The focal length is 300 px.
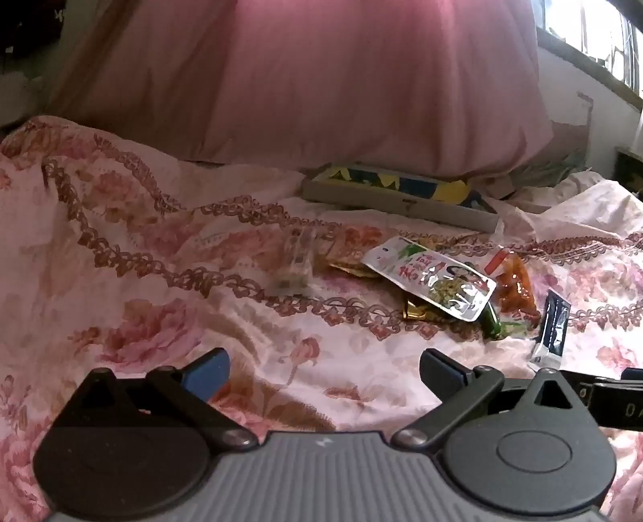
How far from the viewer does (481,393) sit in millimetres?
76

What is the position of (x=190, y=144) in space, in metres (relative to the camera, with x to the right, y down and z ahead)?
(-0.383, -0.375, 0.712)

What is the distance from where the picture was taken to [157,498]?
35 mm

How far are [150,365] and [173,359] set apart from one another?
24 mm

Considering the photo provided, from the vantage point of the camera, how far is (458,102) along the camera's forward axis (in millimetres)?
551

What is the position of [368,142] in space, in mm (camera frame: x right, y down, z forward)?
(105, -344, 695)

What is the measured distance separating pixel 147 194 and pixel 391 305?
1.377 feet

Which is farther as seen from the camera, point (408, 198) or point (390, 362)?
point (408, 198)

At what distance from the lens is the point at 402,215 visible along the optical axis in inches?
18.85

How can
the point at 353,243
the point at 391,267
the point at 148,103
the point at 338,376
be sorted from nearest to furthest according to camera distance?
the point at 338,376 < the point at 391,267 < the point at 353,243 < the point at 148,103

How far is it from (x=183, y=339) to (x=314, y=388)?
0.136 metres

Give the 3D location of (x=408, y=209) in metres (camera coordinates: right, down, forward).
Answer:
(0.136, -0.113, 0.474)

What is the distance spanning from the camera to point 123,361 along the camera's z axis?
0.734ft

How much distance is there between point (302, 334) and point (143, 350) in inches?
6.20

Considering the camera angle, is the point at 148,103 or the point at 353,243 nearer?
the point at 353,243

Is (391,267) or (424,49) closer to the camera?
(391,267)

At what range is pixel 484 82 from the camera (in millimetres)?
514

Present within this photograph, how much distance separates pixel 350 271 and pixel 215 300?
0.161 metres

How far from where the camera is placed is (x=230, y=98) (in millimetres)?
628

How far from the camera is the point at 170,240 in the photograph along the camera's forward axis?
399 mm

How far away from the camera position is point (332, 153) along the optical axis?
73.0 cm

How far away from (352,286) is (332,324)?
0.067m

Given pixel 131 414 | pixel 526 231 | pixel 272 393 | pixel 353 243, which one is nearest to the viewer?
pixel 131 414
